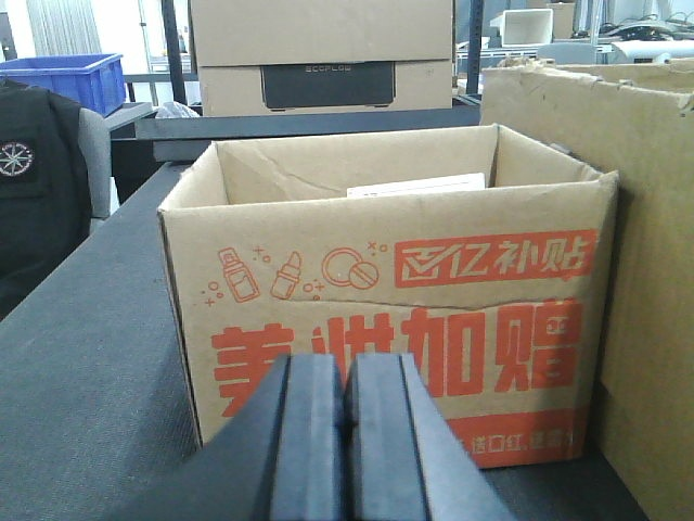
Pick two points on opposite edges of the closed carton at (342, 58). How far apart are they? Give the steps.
Real size: about 47.6 cm
Endpoints: (196, 58), (451, 58)
Apparent size = 451 - 196 = 255 px
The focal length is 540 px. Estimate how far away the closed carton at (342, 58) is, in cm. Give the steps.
Depth = focal length * real size / apparent size = 540 * 47.6 / 255 = 100.8 cm
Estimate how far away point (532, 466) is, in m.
0.305
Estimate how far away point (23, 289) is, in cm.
102.9
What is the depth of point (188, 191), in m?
0.298
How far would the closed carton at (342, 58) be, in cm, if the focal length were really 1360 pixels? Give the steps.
Depth = focal length * real size / apparent size = 1360 * 47.6 / 255 = 253.9 cm
